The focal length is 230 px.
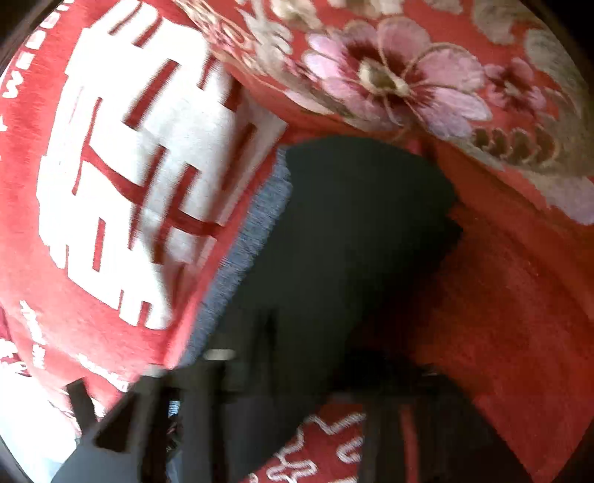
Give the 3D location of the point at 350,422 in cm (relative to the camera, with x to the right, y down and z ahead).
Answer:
(3.2, 9.2, 9.6)

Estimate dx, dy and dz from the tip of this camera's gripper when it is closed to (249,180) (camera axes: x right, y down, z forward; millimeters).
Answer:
(-49, -119, 118)

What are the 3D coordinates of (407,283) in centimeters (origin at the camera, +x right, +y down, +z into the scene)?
(5.3, 1.4, 9.6)

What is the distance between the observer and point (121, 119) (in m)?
0.139

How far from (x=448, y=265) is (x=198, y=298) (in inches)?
11.35

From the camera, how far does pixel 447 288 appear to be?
81mm

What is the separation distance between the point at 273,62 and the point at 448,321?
0.407 ft

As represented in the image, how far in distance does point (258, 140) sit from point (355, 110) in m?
0.182

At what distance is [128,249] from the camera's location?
20.4 centimetres

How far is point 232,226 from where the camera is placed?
0.253m

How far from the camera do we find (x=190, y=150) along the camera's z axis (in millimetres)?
186

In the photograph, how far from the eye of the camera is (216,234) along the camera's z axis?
274 millimetres

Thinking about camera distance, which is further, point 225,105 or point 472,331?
point 225,105

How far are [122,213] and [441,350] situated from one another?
0.271m

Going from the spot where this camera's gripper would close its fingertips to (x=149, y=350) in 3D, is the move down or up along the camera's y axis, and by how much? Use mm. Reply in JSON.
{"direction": "down", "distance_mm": 120}

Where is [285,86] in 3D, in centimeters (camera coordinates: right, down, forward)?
(-0.3, -7.2, 8.0)

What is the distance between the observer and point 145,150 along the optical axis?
0.165 metres

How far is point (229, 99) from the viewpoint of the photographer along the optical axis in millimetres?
171

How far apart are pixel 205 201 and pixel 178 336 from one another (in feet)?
0.779

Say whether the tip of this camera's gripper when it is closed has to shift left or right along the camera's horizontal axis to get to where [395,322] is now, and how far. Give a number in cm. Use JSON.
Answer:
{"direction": "right", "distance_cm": 4.7}

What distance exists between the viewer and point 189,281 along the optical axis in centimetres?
29.2

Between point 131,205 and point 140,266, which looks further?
point 140,266

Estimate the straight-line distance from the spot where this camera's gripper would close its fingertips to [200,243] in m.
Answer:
0.181

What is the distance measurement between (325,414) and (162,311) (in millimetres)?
251

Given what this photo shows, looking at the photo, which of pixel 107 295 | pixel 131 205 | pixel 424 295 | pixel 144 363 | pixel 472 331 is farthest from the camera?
pixel 144 363

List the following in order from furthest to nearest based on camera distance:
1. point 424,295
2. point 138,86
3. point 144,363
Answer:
point 144,363 → point 138,86 → point 424,295

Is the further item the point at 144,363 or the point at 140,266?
the point at 144,363
